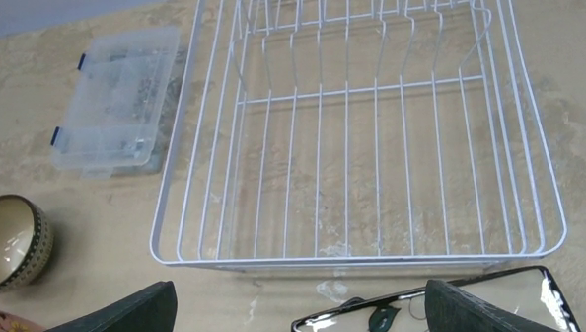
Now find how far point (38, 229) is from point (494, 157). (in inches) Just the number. 19
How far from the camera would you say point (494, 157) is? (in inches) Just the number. 17
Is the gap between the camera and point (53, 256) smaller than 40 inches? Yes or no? Yes
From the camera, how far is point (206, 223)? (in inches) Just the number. 19
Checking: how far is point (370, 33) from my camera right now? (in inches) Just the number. 21
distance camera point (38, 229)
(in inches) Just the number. 18
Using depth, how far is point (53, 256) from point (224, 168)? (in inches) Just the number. 9
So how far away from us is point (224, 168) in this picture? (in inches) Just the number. 20
